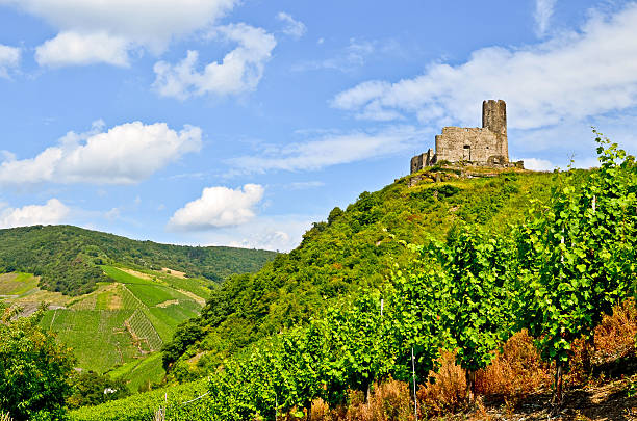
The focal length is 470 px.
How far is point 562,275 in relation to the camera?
8.26 metres

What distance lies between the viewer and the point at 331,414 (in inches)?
691

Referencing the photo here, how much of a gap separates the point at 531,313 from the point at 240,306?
5782cm

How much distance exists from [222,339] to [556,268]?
2168 inches

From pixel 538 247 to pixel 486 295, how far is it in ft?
9.68

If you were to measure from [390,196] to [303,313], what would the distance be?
25.2m

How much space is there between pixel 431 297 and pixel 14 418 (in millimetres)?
28739

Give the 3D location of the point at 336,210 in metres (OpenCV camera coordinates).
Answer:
(2.87, 0.00, 74.69)

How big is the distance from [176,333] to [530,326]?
227ft

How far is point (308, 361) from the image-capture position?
55.8 ft

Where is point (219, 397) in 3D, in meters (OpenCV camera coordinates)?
(-5.03, 9.47, 24.00)

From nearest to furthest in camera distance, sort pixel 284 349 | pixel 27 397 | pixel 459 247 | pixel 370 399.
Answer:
pixel 459 247 < pixel 370 399 < pixel 284 349 < pixel 27 397

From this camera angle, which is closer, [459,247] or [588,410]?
[588,410]

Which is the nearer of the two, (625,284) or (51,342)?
(625,284)

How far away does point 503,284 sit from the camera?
1161cm

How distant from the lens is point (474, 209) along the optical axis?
5041 cm

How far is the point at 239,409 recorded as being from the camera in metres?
21.4

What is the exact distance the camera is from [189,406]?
31875 millimetres

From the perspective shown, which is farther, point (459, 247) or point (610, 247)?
point (459, 247)

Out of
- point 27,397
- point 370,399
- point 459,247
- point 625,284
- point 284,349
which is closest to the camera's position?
point 625,284

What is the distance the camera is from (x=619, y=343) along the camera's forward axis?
11.2 m

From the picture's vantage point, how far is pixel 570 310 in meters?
8.60

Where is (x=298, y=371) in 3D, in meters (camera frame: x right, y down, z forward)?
(-0.73, 5.84, 17.17)
